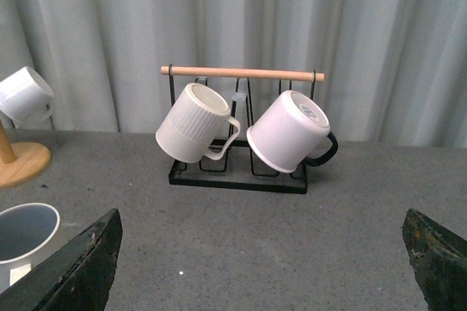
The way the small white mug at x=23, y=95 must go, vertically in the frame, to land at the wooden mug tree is down.
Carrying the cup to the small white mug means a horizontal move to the left in the frame.
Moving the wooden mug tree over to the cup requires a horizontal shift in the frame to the right.
